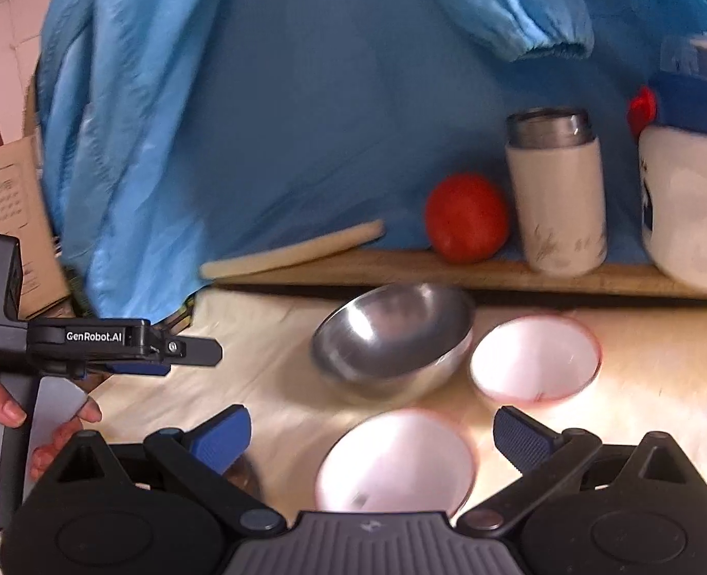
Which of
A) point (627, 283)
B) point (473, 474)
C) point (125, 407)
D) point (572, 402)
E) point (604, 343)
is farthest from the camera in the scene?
point (125, 407)

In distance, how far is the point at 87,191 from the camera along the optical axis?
0.290m

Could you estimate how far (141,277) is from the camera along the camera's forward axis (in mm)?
433

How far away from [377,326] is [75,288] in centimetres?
37.7

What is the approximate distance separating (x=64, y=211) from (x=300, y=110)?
0.962ft

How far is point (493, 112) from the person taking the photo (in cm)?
24.6

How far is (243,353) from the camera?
41.2 cm

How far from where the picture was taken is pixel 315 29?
306 mm

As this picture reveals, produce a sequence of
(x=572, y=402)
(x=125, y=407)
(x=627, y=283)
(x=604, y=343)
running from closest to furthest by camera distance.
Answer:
(x=572, y=402)
(x=627, y=283)
(x=604, y=343)
(x=125, y=407)

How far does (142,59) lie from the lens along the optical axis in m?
0.254

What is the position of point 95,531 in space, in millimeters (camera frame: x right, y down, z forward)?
(-41, 37, 39)

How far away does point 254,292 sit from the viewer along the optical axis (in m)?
0.477

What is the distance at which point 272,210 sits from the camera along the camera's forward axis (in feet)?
1.450

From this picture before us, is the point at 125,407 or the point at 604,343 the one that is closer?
the point at 604,343

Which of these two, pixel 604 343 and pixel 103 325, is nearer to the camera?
pixel 103 325

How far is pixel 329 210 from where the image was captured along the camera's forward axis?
1.372ft

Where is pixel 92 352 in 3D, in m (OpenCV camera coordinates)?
(-0.145, 0.033, 0.170)

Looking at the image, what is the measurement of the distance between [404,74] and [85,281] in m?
0.414

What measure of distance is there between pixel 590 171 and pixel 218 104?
1.254ft

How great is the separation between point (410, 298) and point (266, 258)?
18.8 cm

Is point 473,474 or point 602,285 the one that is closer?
point 473,474

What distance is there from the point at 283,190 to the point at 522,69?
28.7cm

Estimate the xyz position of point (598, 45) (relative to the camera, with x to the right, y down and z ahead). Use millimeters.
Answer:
(169, -177, 185)
